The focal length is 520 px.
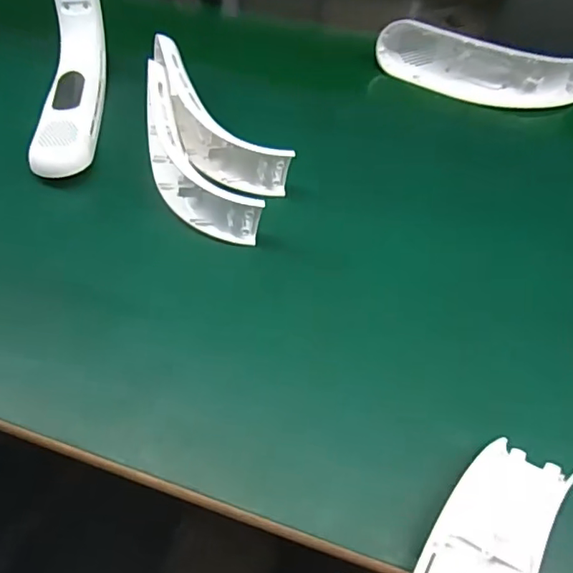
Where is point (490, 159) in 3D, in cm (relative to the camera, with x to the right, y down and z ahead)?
(17.7, -11.1, 47.6)

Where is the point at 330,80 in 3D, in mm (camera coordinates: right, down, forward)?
(48, -233, 602)

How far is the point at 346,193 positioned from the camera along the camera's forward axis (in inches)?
17.19

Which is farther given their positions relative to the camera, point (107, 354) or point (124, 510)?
point (124, 510)

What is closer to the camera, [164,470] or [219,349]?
[164,470]

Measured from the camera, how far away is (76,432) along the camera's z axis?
0.987 ft

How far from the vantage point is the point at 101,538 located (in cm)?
88.2

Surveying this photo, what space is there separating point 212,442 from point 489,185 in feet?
1.034

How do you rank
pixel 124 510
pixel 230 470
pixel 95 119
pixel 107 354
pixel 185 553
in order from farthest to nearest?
pixel 124 510 → pixel 185 553 → pixel 95 119 → pixel 107 354 → pixel 230 470

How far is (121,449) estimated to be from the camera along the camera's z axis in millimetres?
293

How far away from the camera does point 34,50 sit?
0.565 m

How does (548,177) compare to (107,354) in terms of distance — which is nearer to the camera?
(107,354)

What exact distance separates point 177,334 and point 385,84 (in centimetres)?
37.5

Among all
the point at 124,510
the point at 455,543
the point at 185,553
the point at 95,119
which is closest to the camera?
the point at 455,543

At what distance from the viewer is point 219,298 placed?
0.365m

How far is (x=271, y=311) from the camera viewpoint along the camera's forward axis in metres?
0.370

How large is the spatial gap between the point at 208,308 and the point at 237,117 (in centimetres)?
19.6

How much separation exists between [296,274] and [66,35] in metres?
0.333

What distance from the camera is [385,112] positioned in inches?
20.92

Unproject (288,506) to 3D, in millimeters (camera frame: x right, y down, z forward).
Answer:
(0, 122, 288)

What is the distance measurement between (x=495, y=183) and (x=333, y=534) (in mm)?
319

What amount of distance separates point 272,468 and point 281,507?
0.024 metres

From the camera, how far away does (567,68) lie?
1.665ft
